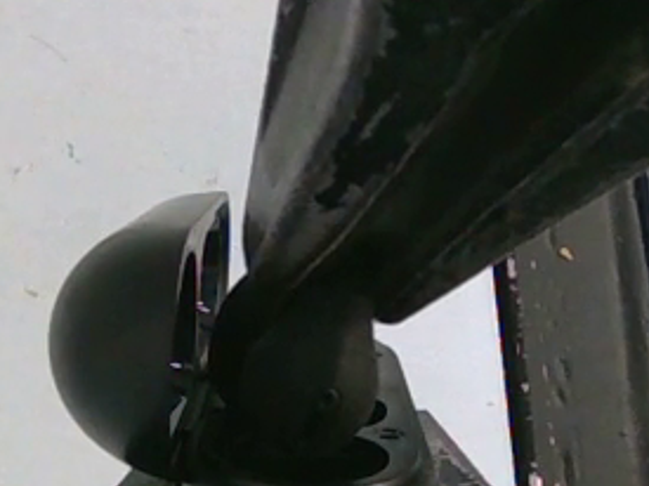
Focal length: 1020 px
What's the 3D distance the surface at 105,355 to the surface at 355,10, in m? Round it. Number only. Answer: 0.04
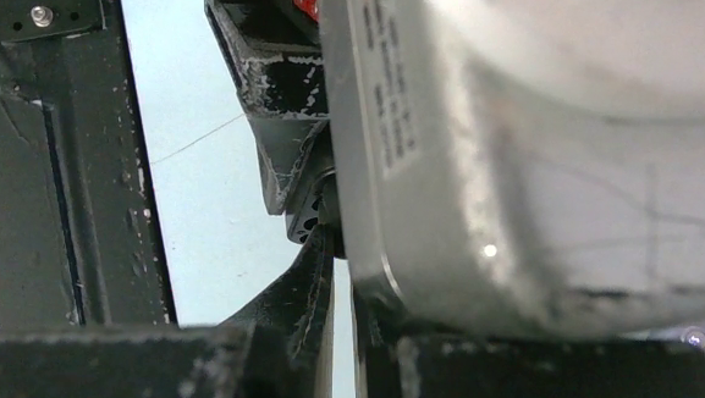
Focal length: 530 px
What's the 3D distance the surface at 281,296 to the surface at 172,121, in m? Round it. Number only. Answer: 0.31
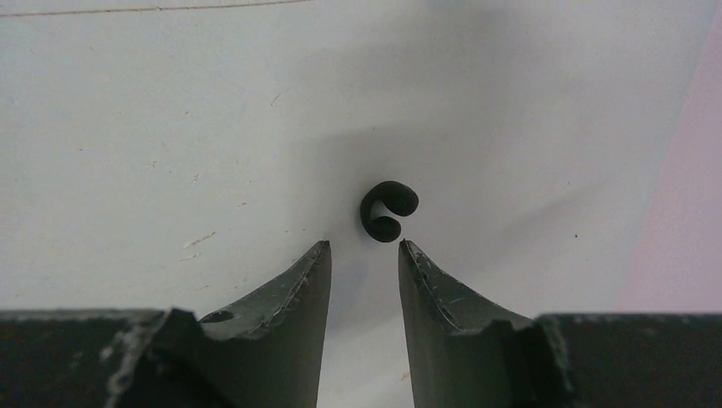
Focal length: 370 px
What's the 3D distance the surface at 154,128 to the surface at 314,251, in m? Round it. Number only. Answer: 0.06
